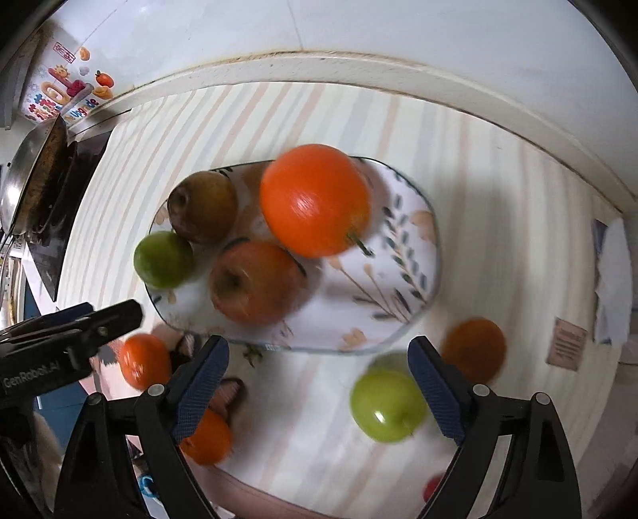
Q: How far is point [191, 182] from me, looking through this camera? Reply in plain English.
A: It's roughly 0.167 m from the lens.
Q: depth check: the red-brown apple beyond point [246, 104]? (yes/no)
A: no
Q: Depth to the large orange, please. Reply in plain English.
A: Depth: 0.133 m.
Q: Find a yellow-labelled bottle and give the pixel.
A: I can't spot any yellow-labelled bottle.
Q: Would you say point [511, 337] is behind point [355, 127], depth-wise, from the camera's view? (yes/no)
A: no
